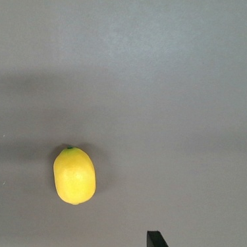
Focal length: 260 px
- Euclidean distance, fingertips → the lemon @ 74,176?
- 20 centimetres.
